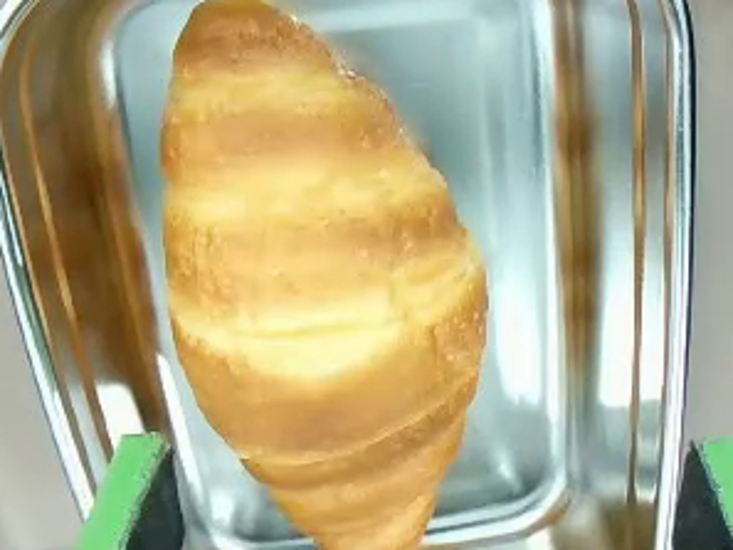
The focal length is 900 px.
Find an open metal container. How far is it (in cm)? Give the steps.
Location: (675, 215)
Edges: (23, 340), (688, 274)
Apparent size = √((688 − 23)² + (340 − 274)²) = 668 px
Real size ≈ 12.7 cm
Distance from the camera = focal length × real size ÷ apparent size = 900 × 12.7 ÷ 668 = 17.1 cm
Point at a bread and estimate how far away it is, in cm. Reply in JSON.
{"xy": [317, 275], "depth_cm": 16.7}
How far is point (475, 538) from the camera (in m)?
0.240
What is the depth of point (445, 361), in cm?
18.4
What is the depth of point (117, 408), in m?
0.188
